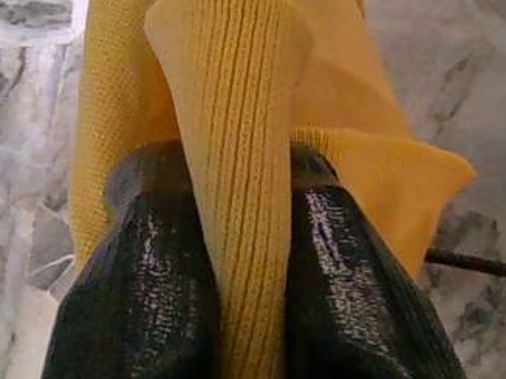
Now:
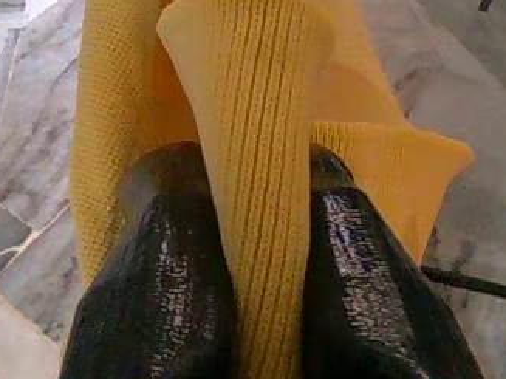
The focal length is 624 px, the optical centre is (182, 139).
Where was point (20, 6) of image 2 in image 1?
[67, 22]
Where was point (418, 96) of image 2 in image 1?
[470, 86]
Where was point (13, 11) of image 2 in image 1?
[60, 27]
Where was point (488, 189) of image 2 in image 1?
out of view
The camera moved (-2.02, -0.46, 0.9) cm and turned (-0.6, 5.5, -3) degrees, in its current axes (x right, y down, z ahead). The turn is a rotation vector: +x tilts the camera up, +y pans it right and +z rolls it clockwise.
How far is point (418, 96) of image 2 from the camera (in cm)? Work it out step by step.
Match in image 1: (470, 86)
Lens distortion: small
With the camera's turn undone = (470, 86) rotated by (0.6, -5.5, 3) degrees = (403, 95)
Shift in x = 403 - 418 = -15 px
Pixels from centre = 403 - 182 = 221 px
Depth = (focal length * move right - pixels from centre * move ahead) / shift = (624 * (-2.02) - 221 * 0.9) / (-15) = (-1260.48 - 198.9) / (-15) = -1459.38 / (-15) = 97.3 cm
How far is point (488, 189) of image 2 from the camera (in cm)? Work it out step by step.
Match in image 1: out of view, so can't triangulate
Depth ≈ 89.2 cm
